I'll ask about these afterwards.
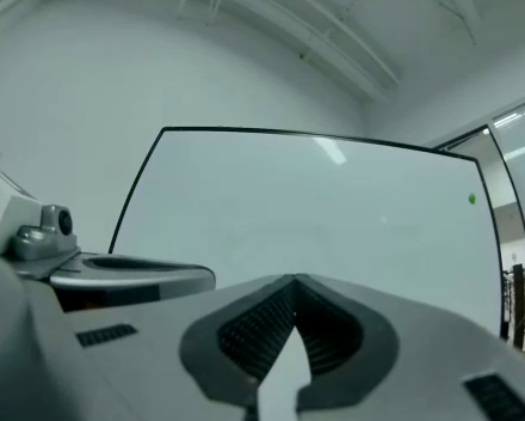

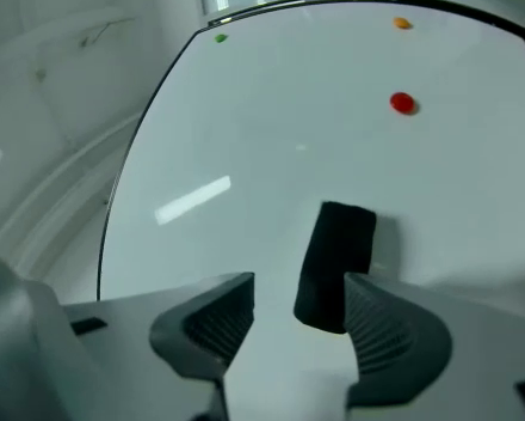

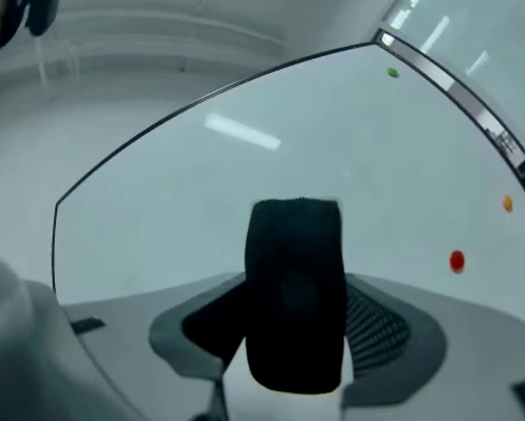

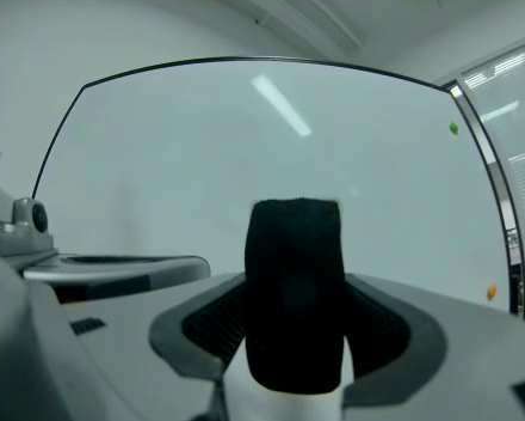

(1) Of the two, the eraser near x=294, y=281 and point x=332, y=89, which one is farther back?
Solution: point x=332, y=89
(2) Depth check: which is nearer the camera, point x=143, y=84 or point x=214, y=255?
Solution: point x=214, y=255
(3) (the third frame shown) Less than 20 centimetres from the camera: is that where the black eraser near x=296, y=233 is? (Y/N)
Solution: Y
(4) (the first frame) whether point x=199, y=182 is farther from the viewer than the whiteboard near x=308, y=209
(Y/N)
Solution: Y
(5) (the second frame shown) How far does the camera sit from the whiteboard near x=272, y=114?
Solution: roughly 22 centimetres
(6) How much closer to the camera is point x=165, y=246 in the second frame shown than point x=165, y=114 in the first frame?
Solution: 61 centimetres
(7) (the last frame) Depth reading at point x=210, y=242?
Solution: roughly 26 centimetres
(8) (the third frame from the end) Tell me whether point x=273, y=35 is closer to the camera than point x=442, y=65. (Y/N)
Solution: N
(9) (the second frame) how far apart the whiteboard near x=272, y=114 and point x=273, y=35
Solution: roughly 21 centimetres
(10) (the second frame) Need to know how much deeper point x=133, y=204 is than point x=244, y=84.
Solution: roughly 8 centimetres
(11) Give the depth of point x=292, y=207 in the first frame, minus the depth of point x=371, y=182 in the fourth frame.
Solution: 18 centimetres
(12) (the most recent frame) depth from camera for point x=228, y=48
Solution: roughly 104 centimetres
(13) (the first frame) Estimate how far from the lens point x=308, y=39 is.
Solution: roughly 115 centimetres
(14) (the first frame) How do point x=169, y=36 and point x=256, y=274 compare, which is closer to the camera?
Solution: point x=256, y=274
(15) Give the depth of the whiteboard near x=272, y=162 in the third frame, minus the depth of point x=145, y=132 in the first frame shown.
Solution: -53 centimetres
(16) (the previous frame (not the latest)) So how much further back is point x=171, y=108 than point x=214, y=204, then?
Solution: roughly 92 centimetres
